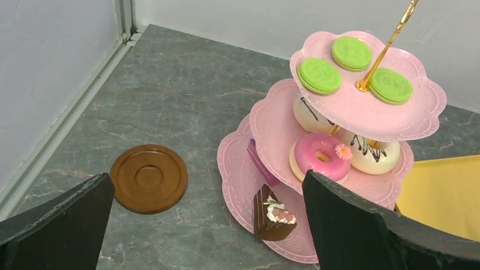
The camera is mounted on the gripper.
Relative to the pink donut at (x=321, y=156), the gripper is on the left.
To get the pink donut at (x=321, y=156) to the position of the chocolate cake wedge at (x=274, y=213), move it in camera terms 47 millimeters left, 73 millimeters down and 39 millimeters forward.
